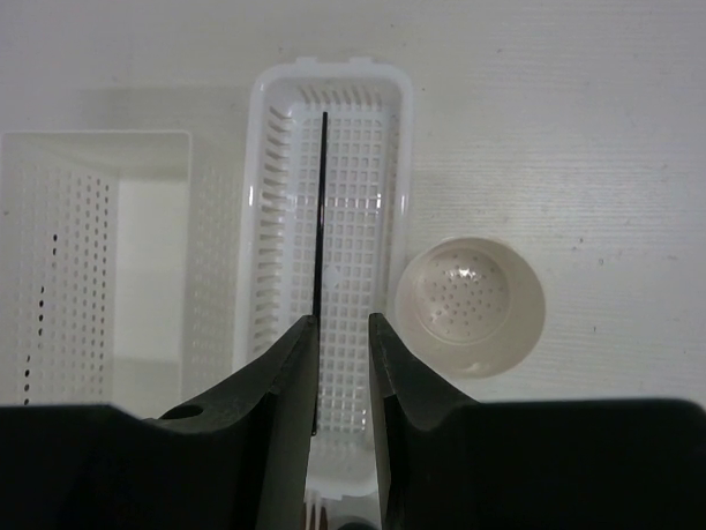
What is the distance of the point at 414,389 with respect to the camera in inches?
3.31

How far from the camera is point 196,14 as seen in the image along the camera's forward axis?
34.0 centimetres

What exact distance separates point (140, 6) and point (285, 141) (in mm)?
163

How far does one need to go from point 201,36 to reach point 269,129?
0.345ft

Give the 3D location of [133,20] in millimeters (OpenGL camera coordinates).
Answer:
(-169, 188, -349)

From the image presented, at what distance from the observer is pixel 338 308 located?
320mm

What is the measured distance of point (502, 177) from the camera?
30.2 cm

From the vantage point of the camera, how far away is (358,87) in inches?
11.54

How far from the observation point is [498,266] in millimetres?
302

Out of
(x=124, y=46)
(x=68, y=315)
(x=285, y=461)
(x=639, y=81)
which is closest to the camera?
(x=285, y=461)

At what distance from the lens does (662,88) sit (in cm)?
28.4

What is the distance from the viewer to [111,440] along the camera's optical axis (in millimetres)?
37

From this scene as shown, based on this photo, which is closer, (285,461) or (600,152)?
(285,461)

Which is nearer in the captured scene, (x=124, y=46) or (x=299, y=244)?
(x=299, y=244)

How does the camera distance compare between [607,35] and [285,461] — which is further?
[607,35]

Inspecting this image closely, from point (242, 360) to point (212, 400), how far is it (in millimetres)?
225

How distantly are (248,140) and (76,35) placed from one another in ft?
0.637

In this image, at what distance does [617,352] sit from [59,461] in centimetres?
32.6

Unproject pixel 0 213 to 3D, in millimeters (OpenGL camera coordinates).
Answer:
(-198, 29, -256)

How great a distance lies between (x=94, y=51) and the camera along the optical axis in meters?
0.356

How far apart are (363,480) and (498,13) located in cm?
31.8

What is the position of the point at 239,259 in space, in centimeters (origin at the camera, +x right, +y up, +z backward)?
(-7.3, 0.4, -29.3)

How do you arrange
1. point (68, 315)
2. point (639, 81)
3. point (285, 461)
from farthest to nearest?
1. point (68, 315)
2. point (639, 81)
3. point (285, 461)
